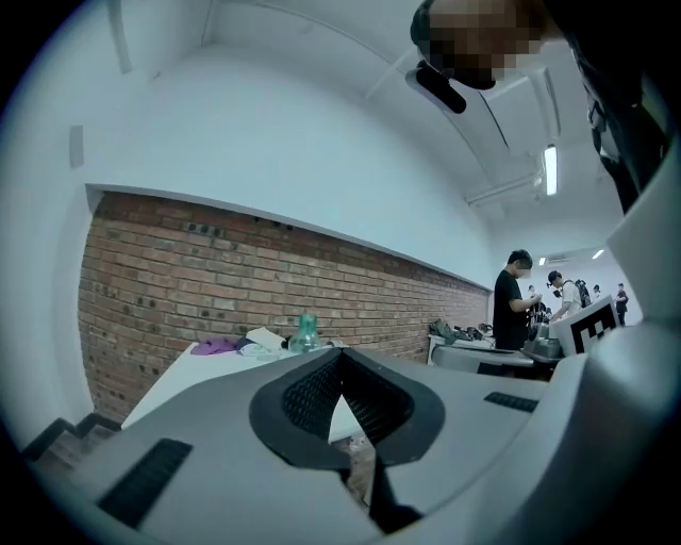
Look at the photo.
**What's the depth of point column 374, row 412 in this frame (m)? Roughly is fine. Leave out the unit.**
0.07

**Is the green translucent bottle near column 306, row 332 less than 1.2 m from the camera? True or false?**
true

